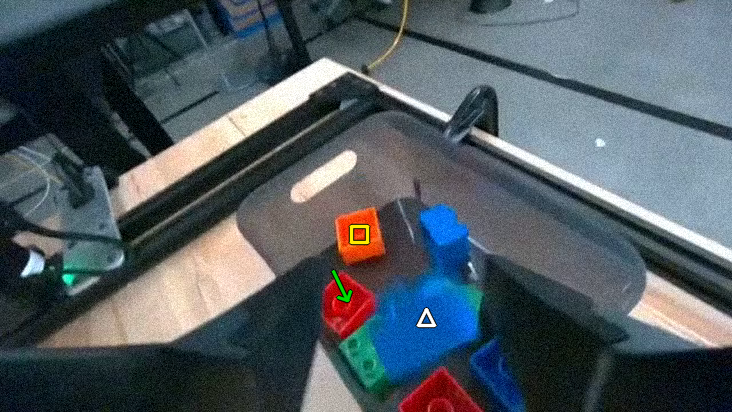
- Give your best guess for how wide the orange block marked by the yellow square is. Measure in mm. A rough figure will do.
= 33
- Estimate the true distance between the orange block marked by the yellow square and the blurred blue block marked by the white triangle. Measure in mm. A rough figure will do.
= 86
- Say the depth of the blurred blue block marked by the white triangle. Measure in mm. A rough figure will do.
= 211
